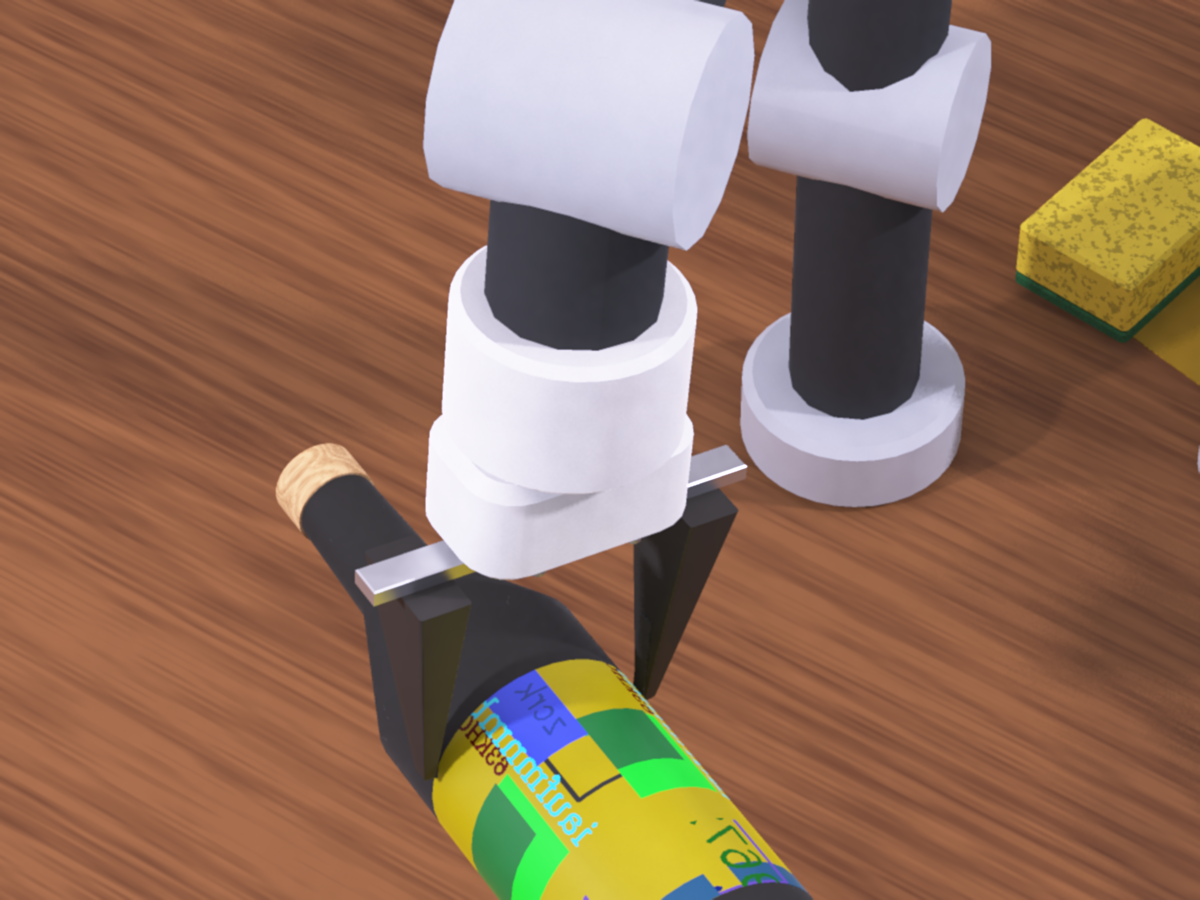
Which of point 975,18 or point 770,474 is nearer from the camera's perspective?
point 770,474

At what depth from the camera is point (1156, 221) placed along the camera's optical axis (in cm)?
176.3

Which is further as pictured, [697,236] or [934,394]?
[934,394]

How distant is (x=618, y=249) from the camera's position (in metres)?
1.201

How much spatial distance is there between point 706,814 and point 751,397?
42.4 centimetres

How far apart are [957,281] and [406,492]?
0.259 m

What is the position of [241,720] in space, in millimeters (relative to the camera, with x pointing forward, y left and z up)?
(1627, 138, -104)

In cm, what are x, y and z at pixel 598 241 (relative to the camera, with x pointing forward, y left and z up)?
(119.7, 0.0, 5.9)

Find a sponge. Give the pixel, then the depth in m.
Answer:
[1119,233], 1.758 m

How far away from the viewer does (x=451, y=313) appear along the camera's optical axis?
123.7 cm

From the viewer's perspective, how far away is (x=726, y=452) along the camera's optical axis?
1.327 metres

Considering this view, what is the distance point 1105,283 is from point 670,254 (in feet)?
0.614

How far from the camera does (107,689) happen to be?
1638mm

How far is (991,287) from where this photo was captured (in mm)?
1786

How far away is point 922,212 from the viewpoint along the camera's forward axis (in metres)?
1.617

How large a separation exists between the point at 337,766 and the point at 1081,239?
0.392 meters

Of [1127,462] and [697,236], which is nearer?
[697,236]

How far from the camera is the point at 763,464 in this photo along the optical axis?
170.5 centimetres
